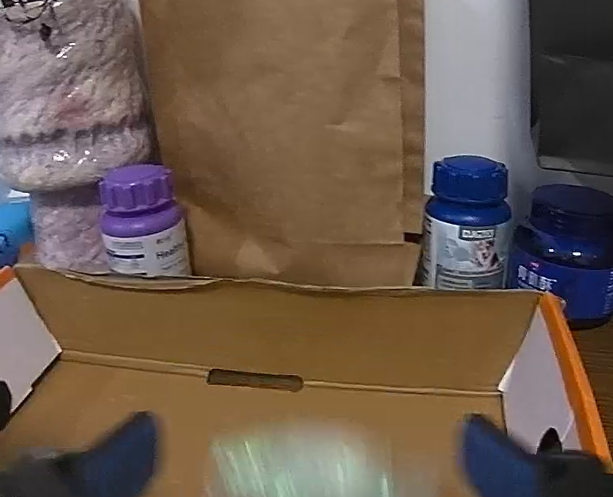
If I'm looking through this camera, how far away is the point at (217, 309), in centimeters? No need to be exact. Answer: 33 centimeters
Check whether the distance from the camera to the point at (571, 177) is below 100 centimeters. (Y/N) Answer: Y
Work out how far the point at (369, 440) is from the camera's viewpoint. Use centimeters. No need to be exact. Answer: 30 centimeters
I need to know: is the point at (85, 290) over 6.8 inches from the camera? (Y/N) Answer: Y
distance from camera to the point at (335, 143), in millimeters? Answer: 386 millimeters
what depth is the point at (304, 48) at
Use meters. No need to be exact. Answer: 0.37 meters
